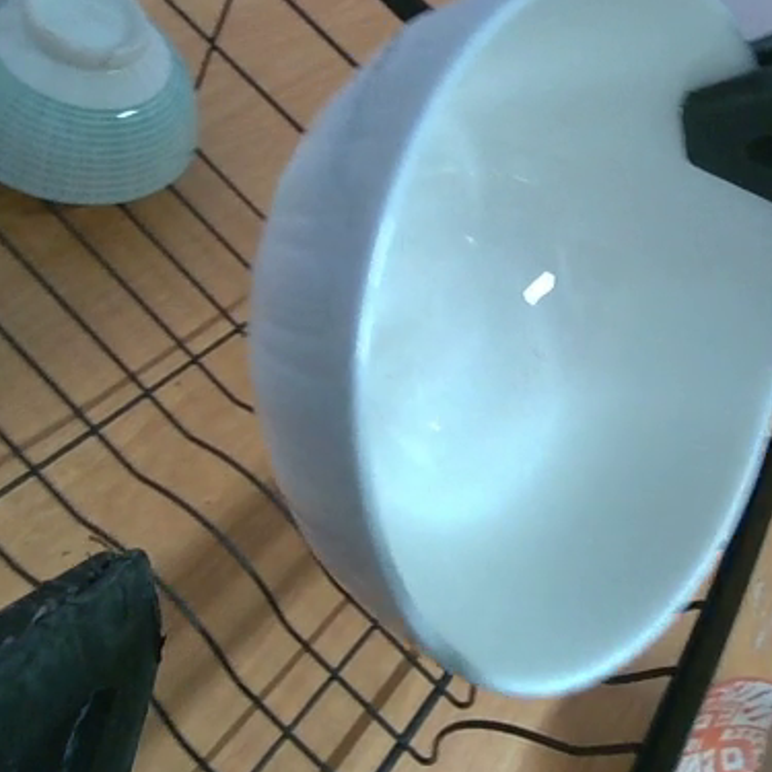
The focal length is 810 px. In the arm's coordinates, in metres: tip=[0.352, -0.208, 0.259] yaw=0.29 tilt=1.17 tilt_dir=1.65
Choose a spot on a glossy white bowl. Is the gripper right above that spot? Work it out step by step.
Glossy white bowl: pixel (517, 322)
Where the gripper would land: (419, 631)
Error right in the image ≈ 0.033 m
Error up in the image ≈ 0.083 m
Image right, in the arm's axes = (cos(yaw), sin(yaw)) = (cos(0.29), sin(0.29)) = (0.958, 0.286)
Image up, in the arm's axes = (-sin(yaw), cos(yaw)) = (-0.286, 0.958)
Move = error right * image right + error up * image up = 0.033 * (0.958, 0.286) + 0.083 * (-0.286, 0.958) = (0.008, 0.089) m
New position = tip + move = (0.352, -0.208) + (0.008, 0.089) = (0.360, -0.119) m
Distance to move = sqrt(0.008^2 + 0.089^2) = 0.089 m
Lined up (within 0.02 m)? 0.089 >= 0.02, so no
